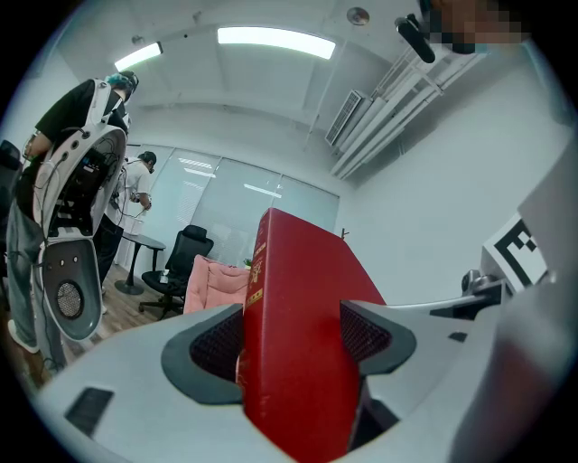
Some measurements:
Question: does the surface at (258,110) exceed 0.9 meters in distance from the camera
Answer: yes

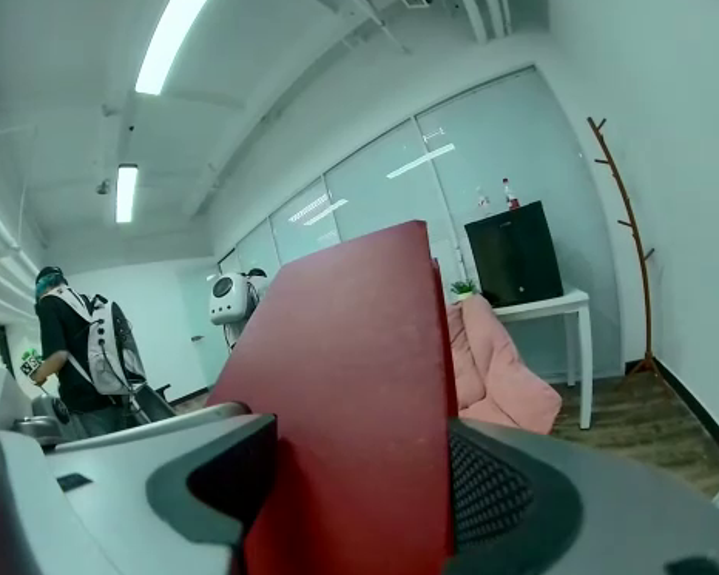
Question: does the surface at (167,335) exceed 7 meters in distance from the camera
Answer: no

